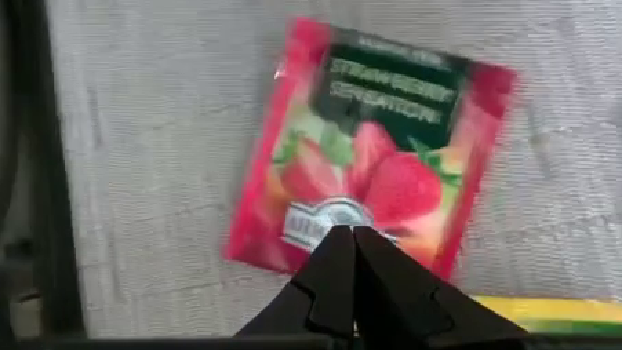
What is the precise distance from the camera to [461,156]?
11.7cm

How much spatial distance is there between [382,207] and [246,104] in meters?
0.054

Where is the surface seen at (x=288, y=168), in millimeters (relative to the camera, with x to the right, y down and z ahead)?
(-6, -2, 123)

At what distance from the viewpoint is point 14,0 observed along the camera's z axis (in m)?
0.169

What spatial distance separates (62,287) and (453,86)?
0.139 meters

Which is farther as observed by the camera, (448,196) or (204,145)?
(204,145)

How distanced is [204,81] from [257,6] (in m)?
0.030

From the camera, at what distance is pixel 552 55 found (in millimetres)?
117

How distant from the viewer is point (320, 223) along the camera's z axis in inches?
4.66

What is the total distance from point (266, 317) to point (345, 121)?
2.76 inches

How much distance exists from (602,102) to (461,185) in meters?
0.041

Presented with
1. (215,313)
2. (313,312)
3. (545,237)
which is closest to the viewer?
(313,312)

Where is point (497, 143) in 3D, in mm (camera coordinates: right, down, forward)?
(50, -8, 118)

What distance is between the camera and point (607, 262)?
10.8cm

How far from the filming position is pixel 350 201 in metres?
0.118

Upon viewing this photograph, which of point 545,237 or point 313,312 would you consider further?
point 545,237

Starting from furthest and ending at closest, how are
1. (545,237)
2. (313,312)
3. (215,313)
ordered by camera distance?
(215,313) > (545,237) > (313,312)

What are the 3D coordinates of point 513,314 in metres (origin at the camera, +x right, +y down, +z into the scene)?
(0.050, 0.035, 0.110)

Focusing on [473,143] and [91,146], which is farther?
[91,146]

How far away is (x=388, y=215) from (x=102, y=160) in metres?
0.098

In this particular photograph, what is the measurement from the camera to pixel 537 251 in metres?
0.113

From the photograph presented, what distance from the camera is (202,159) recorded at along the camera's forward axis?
0.141m

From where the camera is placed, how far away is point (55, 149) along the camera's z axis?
156 mm
